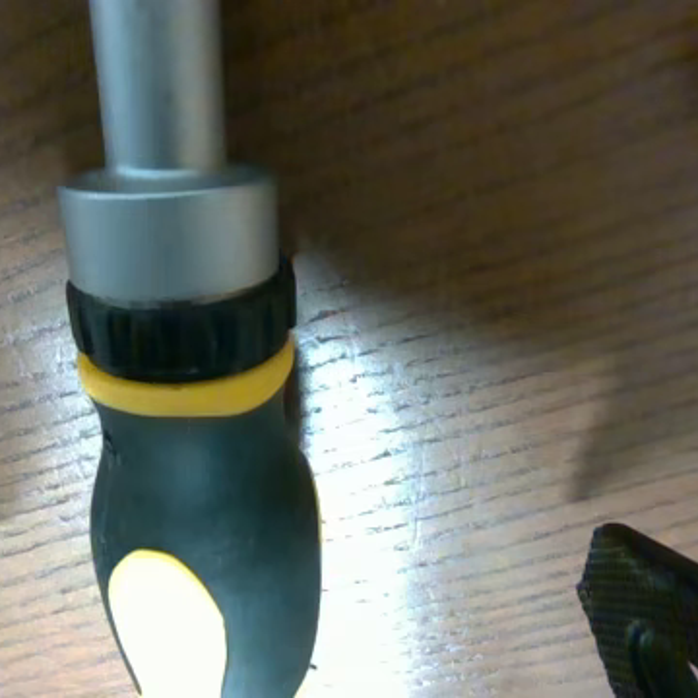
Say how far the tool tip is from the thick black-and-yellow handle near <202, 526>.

3.4 cm.

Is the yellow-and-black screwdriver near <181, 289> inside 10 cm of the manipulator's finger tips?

Yep.

